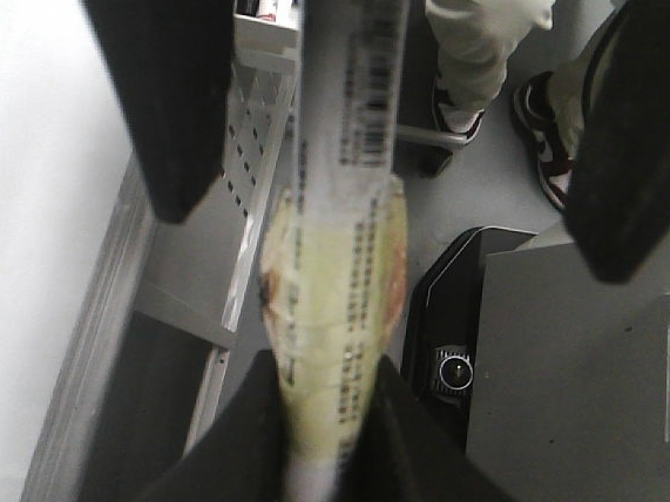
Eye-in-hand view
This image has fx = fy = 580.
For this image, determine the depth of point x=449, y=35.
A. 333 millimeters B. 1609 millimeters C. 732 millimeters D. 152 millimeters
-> C
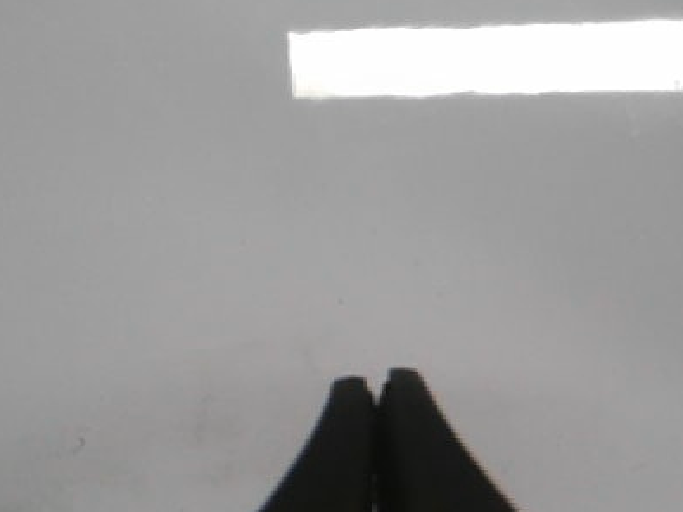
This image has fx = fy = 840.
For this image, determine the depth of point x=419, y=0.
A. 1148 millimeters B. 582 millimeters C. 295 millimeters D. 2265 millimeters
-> C
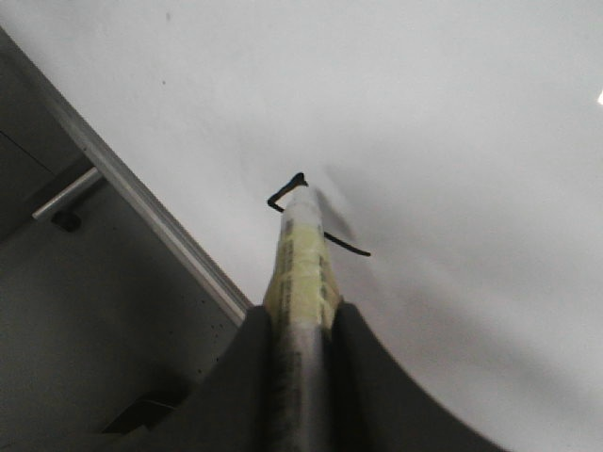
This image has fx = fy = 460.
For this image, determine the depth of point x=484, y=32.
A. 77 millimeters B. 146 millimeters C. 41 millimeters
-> B
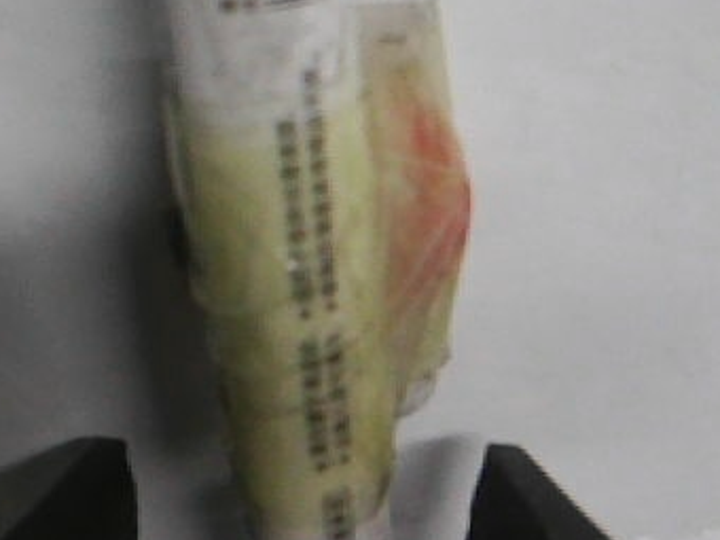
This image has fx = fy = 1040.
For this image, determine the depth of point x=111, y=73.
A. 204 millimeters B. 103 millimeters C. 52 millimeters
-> B
